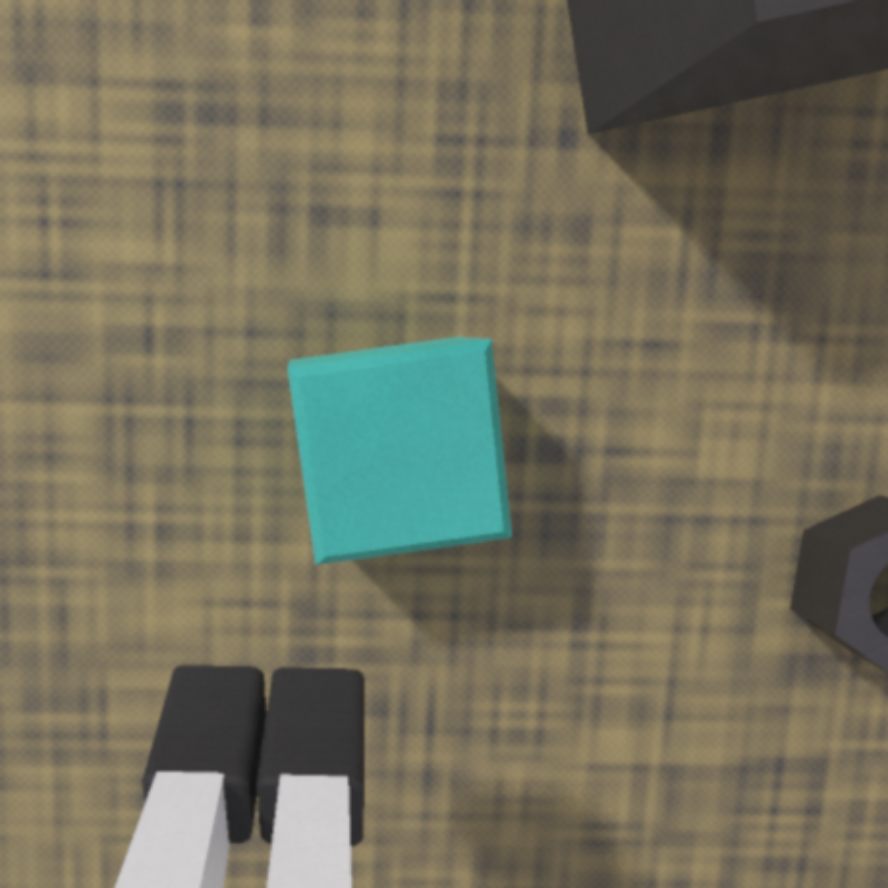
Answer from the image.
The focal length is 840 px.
**Question:** Tool tip moves 6 cm along its heading. Still short of the nut afterwards?
**Answer:** no

**Question:** Is the nut left or right of the gripper, and by how much? Measure in cm. Roughly is fine. Use a full sentence.
**Answer:** The arm's lateral step to align the jaws with the nut is 9 cm to the right.

**Question:** Is the block at (400, 448) still farther away than 1 cm along the line the tool tip is pointing?
**Answer:** yes

**Question:** How far is the fingertip position from pixel (448, 358)? Measure in cm. Roughly is fine. Use a full sentence.
**Answer:** Measured from the fingertips, pixel (448, 358) is 5 cm away.

**Question:** What direction, left or right, puts the gripper in line with the block at (400, 448)? Use a full sentence.
**Answer:** Compared with the jaws, the block at (400, 448) is off to the right.

